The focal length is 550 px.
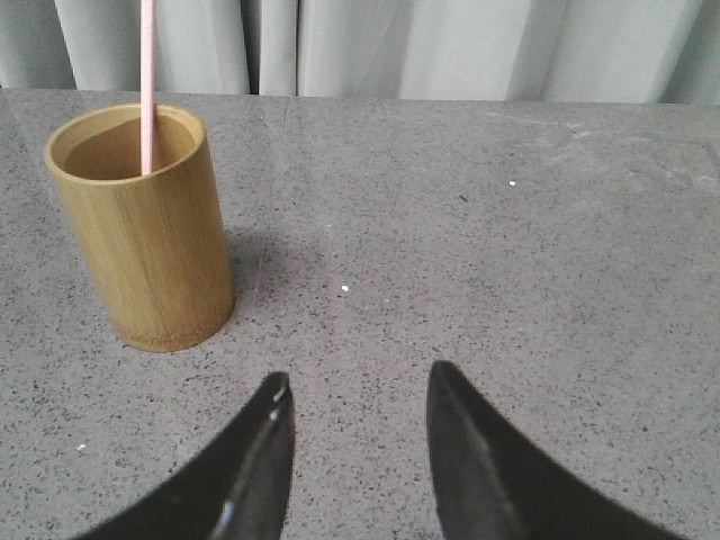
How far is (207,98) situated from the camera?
0.602 metres

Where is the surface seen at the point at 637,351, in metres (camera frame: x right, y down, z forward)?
(0.182, 0.061, 0.363)

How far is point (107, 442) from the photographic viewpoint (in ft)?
0.988

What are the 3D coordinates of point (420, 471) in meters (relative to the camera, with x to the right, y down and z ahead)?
(0.034, 0.114, 0.296)

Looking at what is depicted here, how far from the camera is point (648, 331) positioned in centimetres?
37.6

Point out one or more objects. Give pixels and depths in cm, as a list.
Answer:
- bamboo holder (147, 225): 27.9 cm

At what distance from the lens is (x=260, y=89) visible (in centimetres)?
61.9

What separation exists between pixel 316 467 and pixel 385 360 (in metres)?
0.081

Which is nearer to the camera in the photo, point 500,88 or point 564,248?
point 564,248

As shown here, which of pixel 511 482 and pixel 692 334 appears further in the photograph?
pixel 692 334

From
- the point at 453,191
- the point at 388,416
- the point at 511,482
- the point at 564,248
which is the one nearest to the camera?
the point at 511,482

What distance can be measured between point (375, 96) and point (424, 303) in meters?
0.345

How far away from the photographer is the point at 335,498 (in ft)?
0.929

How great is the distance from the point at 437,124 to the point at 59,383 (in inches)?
16.57

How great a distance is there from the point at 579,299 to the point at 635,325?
3.8 cm

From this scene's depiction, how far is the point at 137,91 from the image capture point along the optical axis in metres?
0.611

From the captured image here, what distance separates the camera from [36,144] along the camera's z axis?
1.713 ft

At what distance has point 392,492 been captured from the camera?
28.7cm
